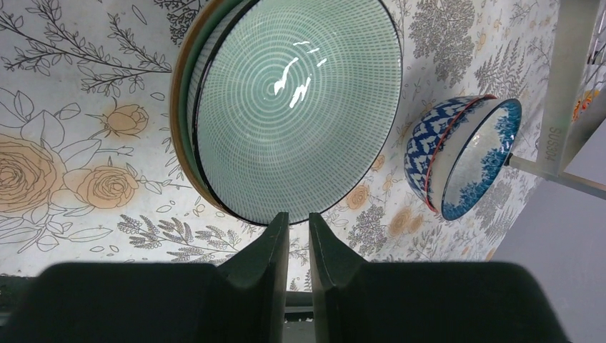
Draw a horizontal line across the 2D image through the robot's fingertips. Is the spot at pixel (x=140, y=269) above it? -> no
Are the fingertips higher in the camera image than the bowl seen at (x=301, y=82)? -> no
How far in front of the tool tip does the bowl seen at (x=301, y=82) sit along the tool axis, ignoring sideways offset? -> roughly 66 mm
